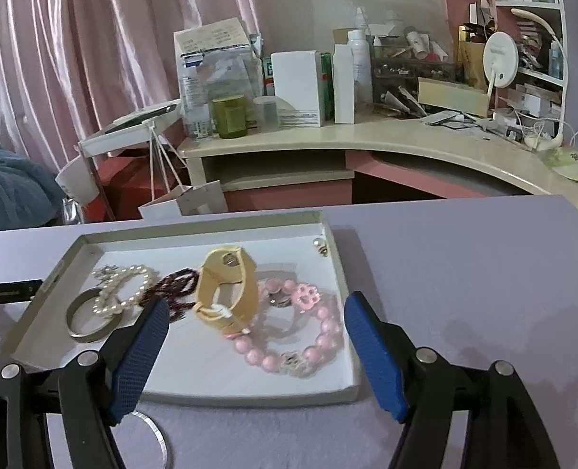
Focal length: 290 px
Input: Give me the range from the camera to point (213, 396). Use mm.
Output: Close to 148 mm.
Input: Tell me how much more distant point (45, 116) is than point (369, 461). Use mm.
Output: Estimated 651 mm.
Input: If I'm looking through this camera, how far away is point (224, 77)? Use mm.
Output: The camera is 616 mm from point (224, 77).
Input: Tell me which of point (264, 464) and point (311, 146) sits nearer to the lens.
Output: Point (264, 464) is closer to the camera.
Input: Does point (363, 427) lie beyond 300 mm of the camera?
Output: No.
